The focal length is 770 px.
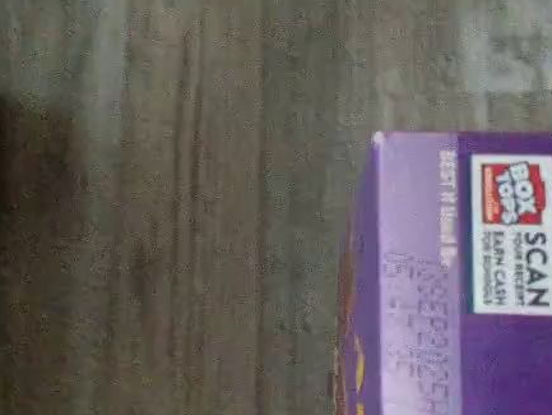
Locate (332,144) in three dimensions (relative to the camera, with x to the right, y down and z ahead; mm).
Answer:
(39, -43, 528)

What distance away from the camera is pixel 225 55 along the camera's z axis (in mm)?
557

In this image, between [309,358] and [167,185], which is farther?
[167,185]

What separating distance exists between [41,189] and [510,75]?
337 millimetres

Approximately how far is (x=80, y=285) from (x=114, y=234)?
0.135 feet

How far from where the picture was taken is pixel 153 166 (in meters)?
0.55

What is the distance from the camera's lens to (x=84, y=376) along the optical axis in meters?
0.52

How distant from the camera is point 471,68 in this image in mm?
526

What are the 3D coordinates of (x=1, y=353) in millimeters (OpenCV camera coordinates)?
(-186, 99, 530)

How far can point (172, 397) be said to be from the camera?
50.5cm

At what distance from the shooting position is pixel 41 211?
0.55m

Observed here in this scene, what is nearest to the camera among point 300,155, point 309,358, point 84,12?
point 309,358

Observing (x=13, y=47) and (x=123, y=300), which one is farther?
(x=13, y=47)

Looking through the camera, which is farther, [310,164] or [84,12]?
[84,12]

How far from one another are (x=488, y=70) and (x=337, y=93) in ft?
0.34

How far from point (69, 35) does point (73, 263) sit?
0.568ft

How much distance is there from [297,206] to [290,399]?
127mm

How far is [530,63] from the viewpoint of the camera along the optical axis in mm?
521

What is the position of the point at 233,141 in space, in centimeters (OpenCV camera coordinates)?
(-3.0, -4.7, 54.0)

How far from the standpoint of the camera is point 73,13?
1.915 feet

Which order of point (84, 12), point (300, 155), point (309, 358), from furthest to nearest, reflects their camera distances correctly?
point (84, 12)
point (300, 155)
point (309, 358)

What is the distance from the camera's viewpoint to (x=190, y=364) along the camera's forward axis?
1.668 ft

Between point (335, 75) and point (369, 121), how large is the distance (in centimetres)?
4.2
